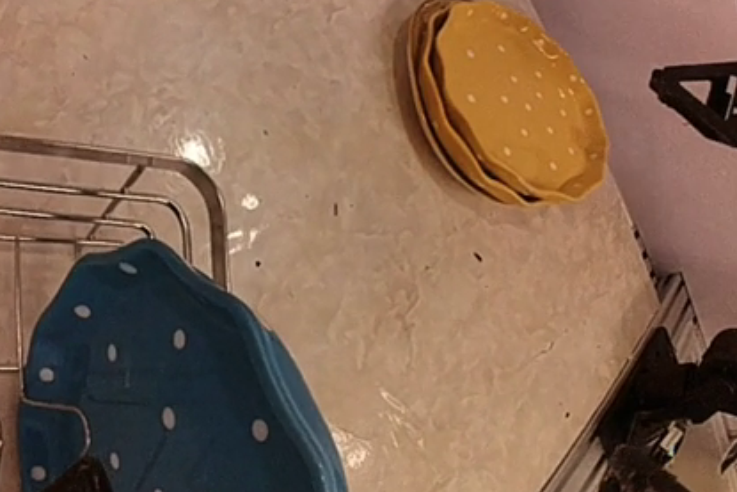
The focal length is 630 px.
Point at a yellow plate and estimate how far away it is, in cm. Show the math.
Position in the image: (521, 107)
Endpoints: (450, 10), (586, 192)
Apparent span = sqrt((586 - 450)**2 + (192 - 10)**2) = 227 px
Physical span ~ 19.2 cm
Depth = focal length * physical span / apparent span = 630 * 19.2 / 227 = 53.3 cm
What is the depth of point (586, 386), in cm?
56.1
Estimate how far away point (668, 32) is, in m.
0.659
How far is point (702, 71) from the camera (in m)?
0.439
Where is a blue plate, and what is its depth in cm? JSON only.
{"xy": [210, 437], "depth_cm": 18.3}
